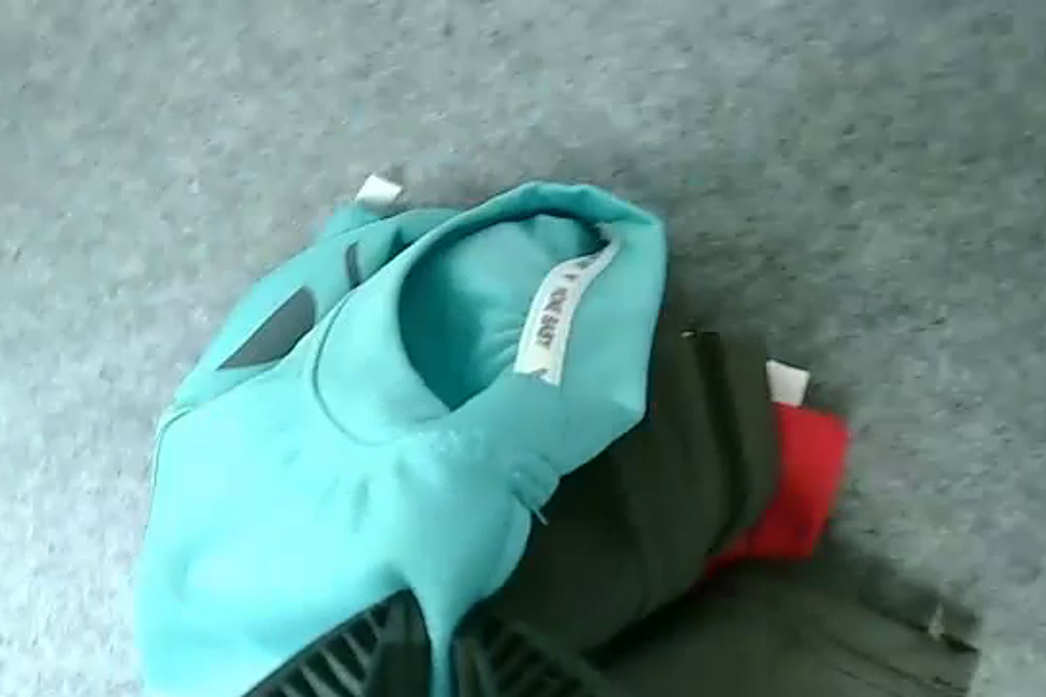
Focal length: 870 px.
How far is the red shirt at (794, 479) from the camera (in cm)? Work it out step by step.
Real size ~ 4.5 cm
Opposite edges: (761, 557), (823, 411)
Size in the image = sqrt((823 - 761)**2 + (557 - 411)**2) = 159 px
Distance from the camera = focal length * real size / size in the image = 870 * 4.5 / 159 = 24.6 cm
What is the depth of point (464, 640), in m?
0.12
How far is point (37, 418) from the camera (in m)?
0.39
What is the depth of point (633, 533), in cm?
19.9
